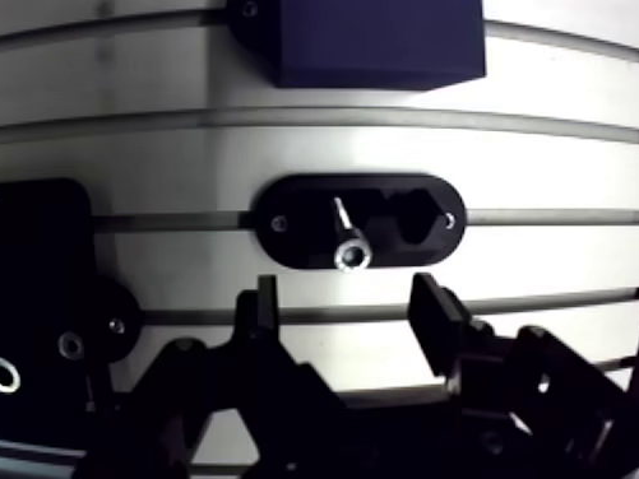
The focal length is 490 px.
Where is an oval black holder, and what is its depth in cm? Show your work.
Location: (296, 236)
Endpoints: (242, 221), (467, 221)
Apparent size = 467 - 242 = 225 px
Actual size: about 11.2 cm
Depth = focal length * actual size / apparent size = 490 * 11.2 / 225 = 24.4 cm
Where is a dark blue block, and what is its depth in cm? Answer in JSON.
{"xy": [379, 40], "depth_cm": 15.3}
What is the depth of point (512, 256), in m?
0.241
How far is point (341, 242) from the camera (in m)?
0.186
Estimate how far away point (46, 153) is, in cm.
23.1
